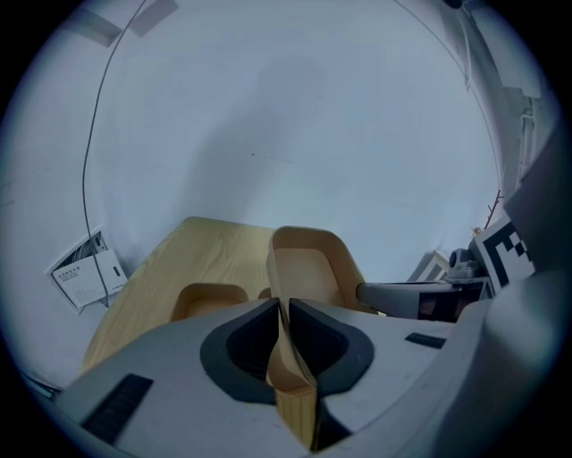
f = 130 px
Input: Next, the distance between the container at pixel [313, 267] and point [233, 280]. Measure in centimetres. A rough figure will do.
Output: 18 cm
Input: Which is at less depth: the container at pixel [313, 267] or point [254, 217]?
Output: Should be the container at pixel [313, 267].
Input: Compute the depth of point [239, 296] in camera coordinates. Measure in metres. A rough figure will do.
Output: Point [239, 296] sits about 0.21 m away.
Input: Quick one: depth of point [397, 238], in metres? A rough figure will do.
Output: The camera is 0.61 m from point [397, 238].
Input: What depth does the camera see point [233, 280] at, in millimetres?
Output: I'd say 269 mm.
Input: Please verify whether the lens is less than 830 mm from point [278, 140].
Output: Yes.
